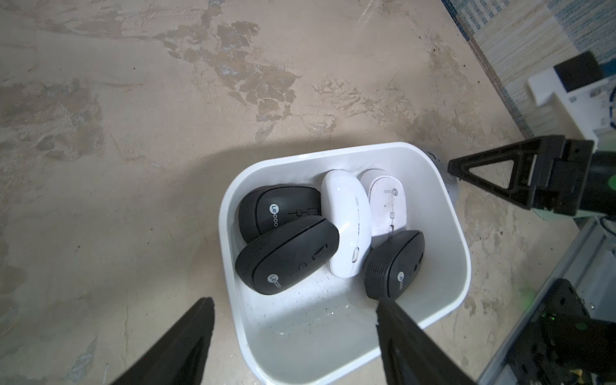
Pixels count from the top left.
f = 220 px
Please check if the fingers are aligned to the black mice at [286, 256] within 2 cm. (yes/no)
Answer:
no
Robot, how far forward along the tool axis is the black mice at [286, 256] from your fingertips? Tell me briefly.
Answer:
Roughly 6.9 cm.
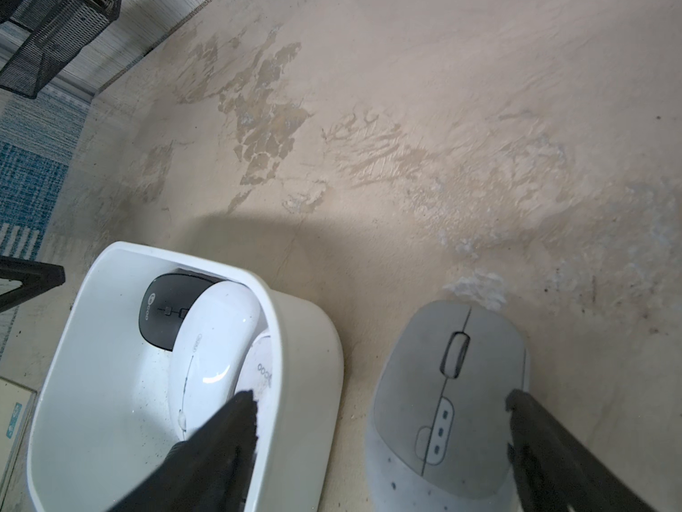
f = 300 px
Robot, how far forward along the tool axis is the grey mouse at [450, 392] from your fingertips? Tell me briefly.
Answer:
Roughly 2.2 cm.
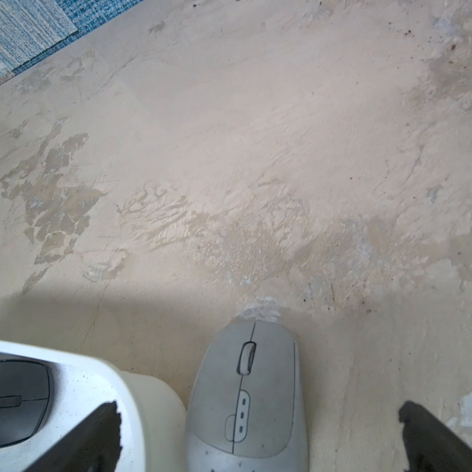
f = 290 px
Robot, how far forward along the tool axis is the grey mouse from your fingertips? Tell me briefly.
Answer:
Roughly 4.1 cm.
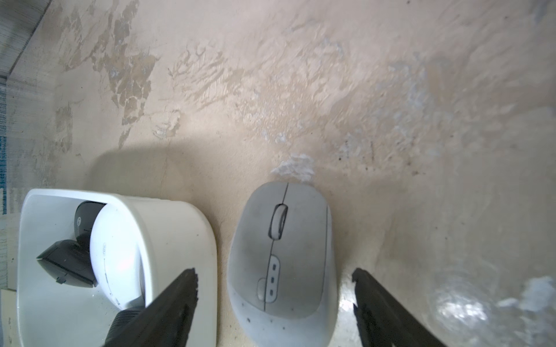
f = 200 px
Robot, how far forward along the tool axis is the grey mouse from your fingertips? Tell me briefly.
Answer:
Roughly 1.3 cm.
